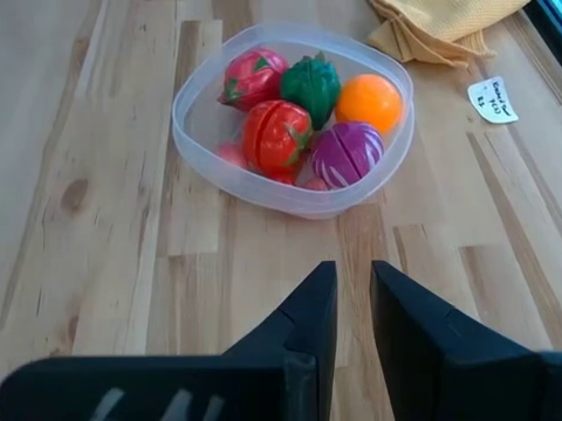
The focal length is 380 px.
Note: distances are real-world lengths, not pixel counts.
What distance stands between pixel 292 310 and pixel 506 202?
0.292 metres

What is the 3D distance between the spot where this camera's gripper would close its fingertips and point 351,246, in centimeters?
17.8

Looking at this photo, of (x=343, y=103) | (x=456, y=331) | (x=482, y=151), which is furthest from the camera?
(x=482, y=151)

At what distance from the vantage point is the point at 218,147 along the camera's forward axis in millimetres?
312

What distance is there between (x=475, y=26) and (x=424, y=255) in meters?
0.291

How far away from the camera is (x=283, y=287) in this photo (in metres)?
0.266

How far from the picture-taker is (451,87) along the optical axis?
1.225ft

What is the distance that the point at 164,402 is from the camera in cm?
3.8

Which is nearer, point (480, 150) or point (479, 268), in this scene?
point (479, 268)

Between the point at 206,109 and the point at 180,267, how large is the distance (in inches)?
6.18

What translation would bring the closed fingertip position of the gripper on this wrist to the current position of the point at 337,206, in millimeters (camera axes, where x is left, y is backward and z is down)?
(-20, -169, -22)

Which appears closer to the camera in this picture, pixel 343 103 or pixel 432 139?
pixel 343 103

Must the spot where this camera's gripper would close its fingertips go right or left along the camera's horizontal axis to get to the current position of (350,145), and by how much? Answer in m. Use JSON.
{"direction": "right", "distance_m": 0.029}

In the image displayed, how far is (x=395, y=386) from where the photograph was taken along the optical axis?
80 mm

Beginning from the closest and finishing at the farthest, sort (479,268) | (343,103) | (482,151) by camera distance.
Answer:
(479,268) < (343,103) < (482,151)

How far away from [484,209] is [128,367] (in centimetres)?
31.6

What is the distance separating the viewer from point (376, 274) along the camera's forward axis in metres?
0.094

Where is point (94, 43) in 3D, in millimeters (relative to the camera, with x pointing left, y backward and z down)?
(191, -412, -172)

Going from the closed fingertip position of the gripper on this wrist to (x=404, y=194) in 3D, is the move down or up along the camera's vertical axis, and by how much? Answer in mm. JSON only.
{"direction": "up", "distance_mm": 32}

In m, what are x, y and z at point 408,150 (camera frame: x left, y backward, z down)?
(-0.114, -0.331, -0.054)

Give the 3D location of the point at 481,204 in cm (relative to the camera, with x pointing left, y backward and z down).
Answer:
(-16.7, -29.9, -0.5)

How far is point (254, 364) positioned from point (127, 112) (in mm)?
365

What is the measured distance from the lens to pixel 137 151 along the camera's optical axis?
0.334 m

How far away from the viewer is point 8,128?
1.149 feet

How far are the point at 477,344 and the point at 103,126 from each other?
358 mm

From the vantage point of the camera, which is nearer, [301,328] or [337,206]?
[301,328]

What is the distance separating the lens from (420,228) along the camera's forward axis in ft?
0.945
